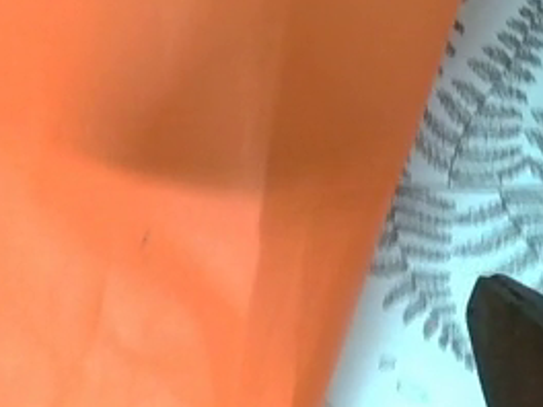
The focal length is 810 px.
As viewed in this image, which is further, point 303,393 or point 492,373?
point 303,393

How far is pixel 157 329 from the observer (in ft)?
0.66

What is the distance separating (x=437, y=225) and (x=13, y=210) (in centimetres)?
10.4

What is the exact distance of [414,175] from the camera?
194 mm

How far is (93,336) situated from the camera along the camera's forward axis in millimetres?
205

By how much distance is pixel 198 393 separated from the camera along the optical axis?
20.6 centimetres

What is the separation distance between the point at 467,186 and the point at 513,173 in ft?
0.04

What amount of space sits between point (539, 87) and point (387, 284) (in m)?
0.06

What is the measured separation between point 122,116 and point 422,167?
7.1cm

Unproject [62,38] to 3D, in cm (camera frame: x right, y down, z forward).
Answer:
(-4.8, -3.8, 18.2)

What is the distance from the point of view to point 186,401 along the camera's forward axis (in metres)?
0.21

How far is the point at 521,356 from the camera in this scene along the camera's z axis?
0.13m

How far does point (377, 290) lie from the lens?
0.673 ft

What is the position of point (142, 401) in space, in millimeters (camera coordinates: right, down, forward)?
(-33, 51, 209)

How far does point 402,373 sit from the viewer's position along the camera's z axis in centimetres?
20.9

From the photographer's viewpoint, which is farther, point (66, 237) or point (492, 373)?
point (66, 237)

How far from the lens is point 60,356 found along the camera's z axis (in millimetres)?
209

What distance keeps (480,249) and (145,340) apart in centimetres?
8.5

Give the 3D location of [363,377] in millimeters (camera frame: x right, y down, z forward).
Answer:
(24, 45, 213)

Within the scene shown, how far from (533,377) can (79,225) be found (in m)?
0.12
